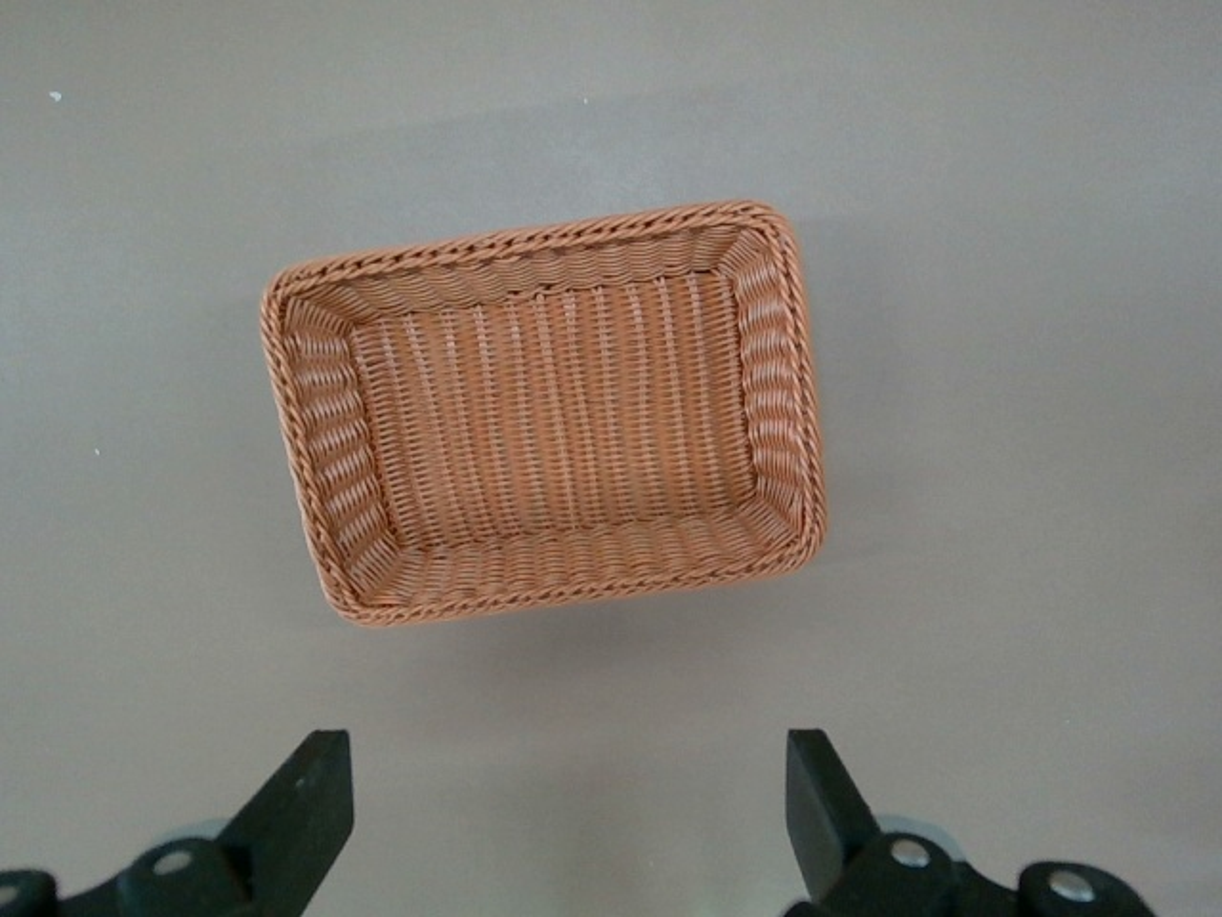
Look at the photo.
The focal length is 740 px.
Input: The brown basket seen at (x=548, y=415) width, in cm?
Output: 24.1cm.
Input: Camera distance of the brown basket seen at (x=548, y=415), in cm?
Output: 53.2cm.
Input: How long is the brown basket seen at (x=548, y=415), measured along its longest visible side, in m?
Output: 0.338m.
